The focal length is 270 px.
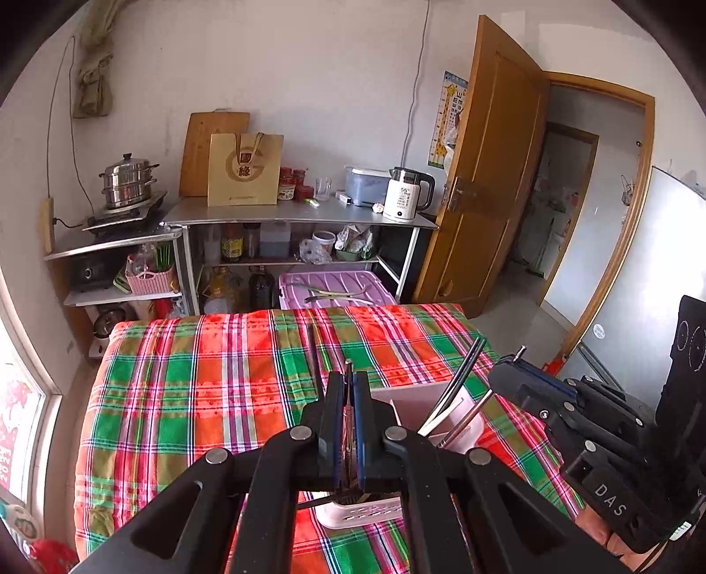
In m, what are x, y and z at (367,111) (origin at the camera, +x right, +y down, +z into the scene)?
(0.097, -1.066, 1.181)

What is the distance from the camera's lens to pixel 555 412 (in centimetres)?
9.4

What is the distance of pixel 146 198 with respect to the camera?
2.746 ft

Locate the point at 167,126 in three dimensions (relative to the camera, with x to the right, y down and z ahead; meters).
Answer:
(-0.895, -0.894, 0.873)

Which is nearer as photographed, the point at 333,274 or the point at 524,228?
the point at 333,274

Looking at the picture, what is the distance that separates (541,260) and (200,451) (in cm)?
429.9

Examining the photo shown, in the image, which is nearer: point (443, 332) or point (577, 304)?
point (443, 332)

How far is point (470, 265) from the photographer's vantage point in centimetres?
154.5

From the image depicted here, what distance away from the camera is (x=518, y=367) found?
0.398 feet

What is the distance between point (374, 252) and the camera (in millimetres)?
1570

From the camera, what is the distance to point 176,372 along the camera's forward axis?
349mm

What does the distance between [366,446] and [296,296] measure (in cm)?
119.9

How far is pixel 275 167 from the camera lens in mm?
1006

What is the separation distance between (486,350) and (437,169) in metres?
1.426

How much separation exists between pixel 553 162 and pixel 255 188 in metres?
3.530

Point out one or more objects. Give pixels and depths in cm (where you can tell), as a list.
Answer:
- metal shelf (300,214): 102.9 cm
- steamer pot (128,181)
- purple bin lid (336,286): 136.5 cm
- plaid-covered table (199,389): 34.0 cm
- kettle (408,194): 107.7 cm
- paper bag (245,170): 95.7 cm

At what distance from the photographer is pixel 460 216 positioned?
1254 mm

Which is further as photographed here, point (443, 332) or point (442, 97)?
point (442, 97)
